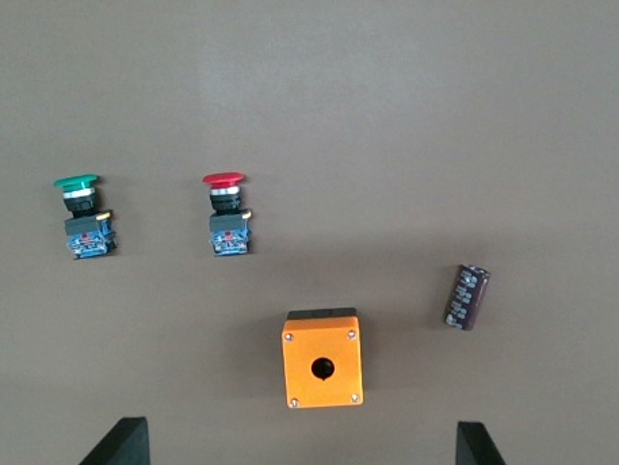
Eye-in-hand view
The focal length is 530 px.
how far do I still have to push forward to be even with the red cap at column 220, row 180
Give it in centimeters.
~34.1 centimeters
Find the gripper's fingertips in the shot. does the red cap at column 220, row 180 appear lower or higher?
higher
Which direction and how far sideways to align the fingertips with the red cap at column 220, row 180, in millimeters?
100 millimeters to the left
